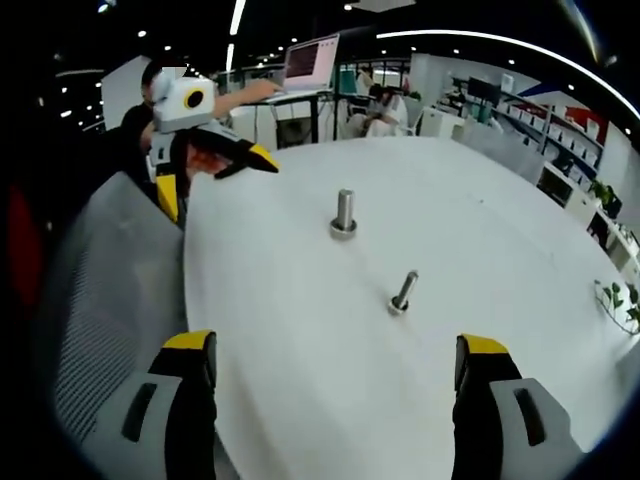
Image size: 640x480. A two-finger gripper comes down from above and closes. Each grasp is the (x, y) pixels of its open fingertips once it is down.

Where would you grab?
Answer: [[386, 302], [419, 283]]

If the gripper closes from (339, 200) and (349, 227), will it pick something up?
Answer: Yes

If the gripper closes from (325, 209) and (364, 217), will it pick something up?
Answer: Yes

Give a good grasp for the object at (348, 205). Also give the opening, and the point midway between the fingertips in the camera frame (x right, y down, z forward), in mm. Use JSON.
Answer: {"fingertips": [[329, 213], [359, 213]], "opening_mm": 40, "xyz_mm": [22, -41, 275]}

